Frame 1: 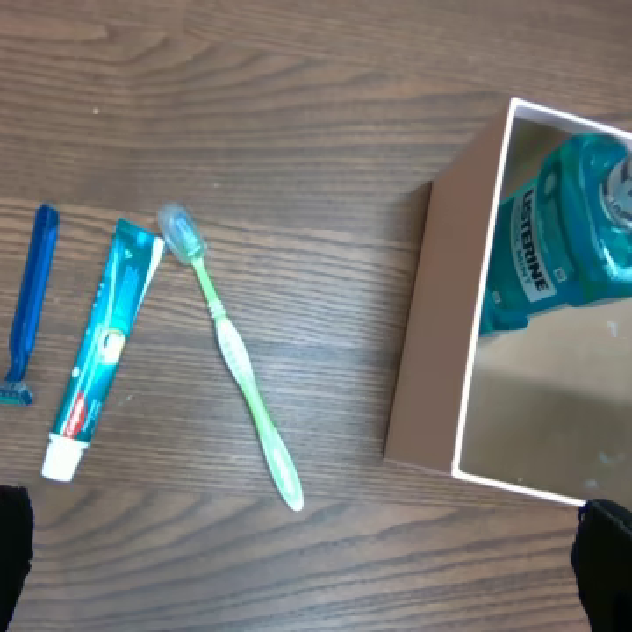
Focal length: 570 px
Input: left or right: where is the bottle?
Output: right
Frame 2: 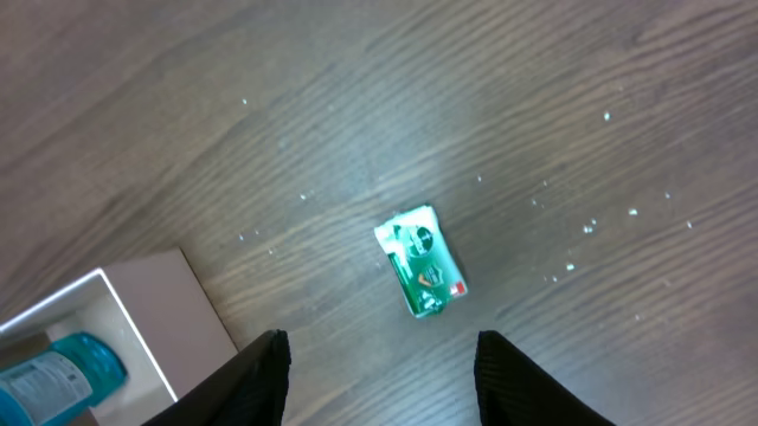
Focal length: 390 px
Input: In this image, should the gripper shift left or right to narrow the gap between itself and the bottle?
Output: left
